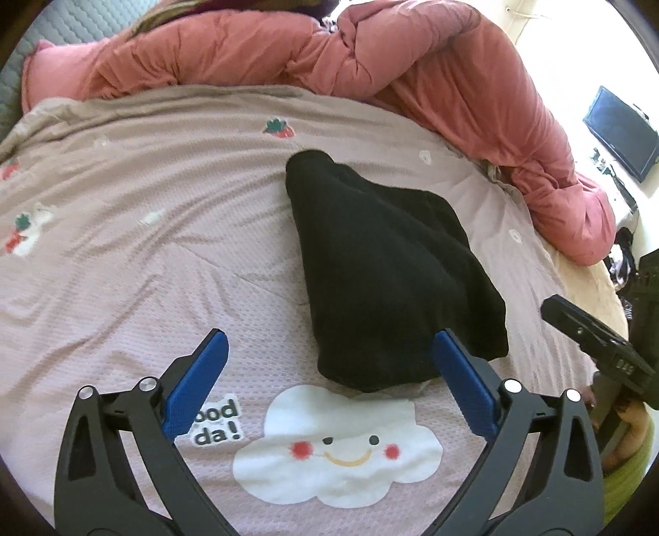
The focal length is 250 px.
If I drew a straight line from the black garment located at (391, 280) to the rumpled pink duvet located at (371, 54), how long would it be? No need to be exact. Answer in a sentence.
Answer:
In the real scene, the black garment located at (391, 280) and the rumpled pink duvet located at (371, 54) are separated by 45 centimetres, point to point.
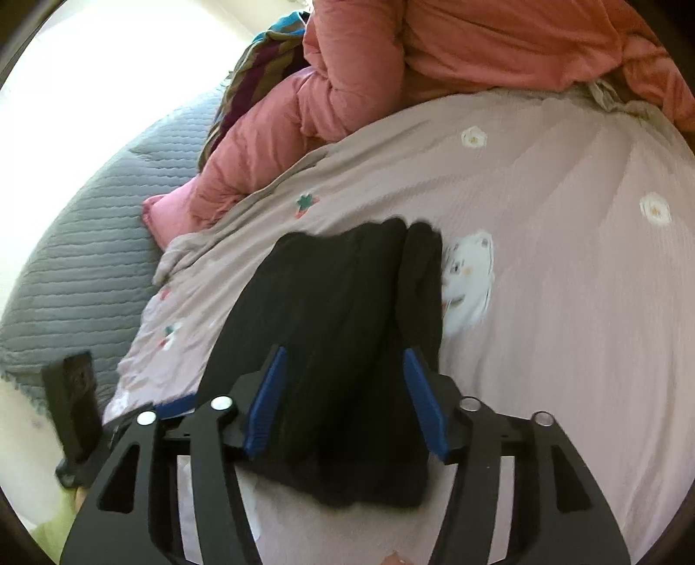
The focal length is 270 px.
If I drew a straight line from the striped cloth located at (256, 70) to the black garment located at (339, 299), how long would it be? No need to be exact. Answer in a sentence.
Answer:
In the real scene, the striped cloth located at (256, 70) and the black garment located at (339, 299) are separated by 58 centimetres, point to point.
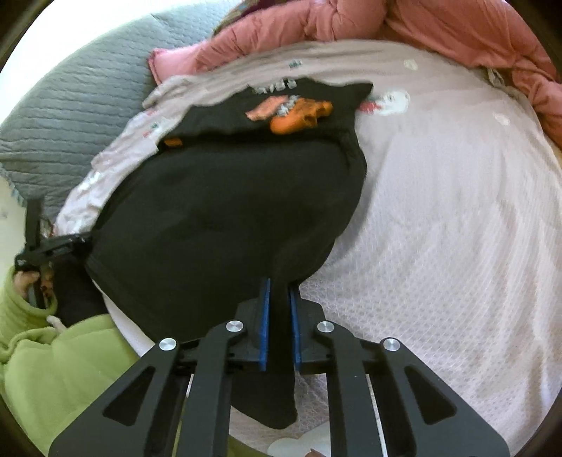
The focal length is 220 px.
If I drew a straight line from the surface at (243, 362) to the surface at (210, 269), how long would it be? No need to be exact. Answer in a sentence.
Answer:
In the real scene, the surface at (243, 362) and the surface at (210, 269) are separated by 10 centimetres, point to point.
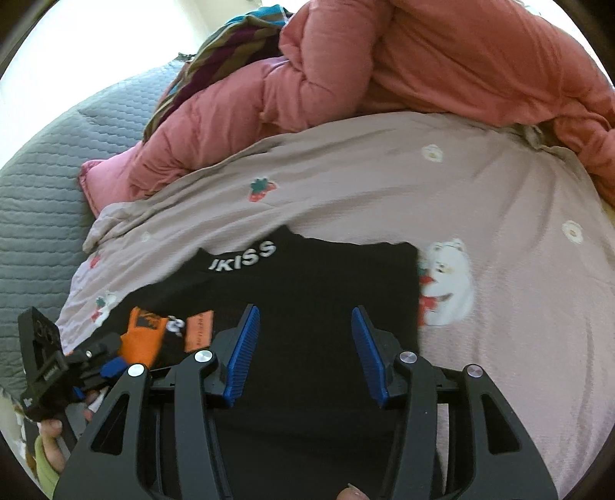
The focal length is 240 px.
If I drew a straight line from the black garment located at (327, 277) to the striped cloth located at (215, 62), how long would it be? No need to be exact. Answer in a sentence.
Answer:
In the real scene, the black garment located at (327, 277) and the striped cloth located at (215, 62) are separated by 55 centimetres, point to point.
